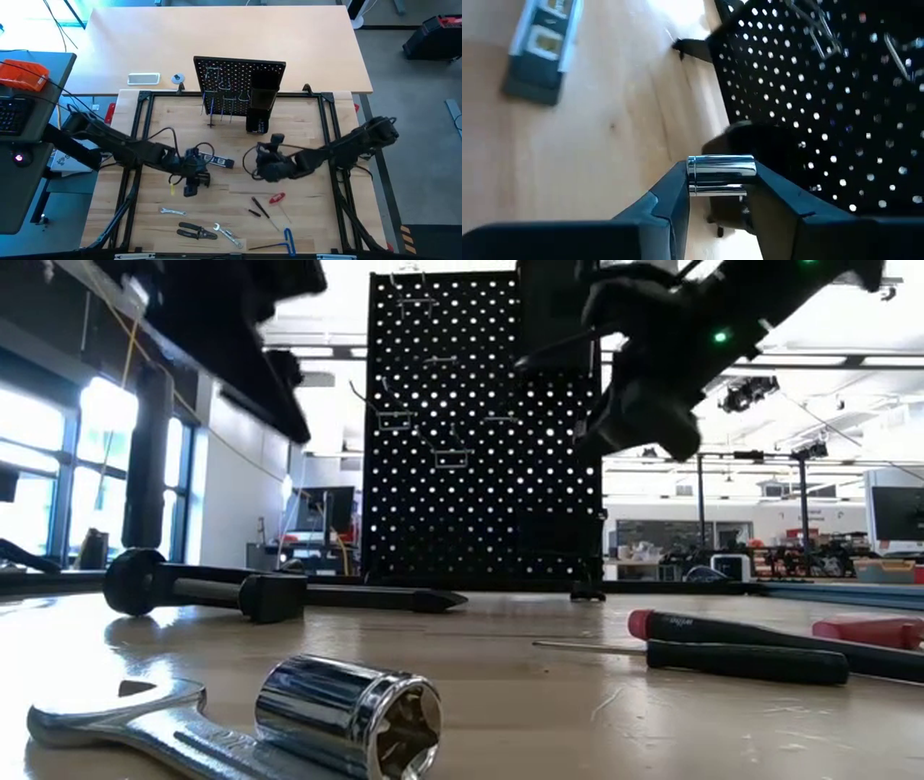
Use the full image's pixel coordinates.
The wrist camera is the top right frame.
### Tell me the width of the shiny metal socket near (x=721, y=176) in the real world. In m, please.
Roughly 0.016 m.

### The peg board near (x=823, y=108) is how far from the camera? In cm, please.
Its depth is about 26.1 cm.

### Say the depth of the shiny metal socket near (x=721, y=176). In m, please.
Approximately 0.094 m.

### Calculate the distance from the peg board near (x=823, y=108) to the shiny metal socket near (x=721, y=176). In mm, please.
Approximately 216 mm.

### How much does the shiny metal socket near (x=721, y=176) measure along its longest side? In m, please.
It's about 0.026 m long.

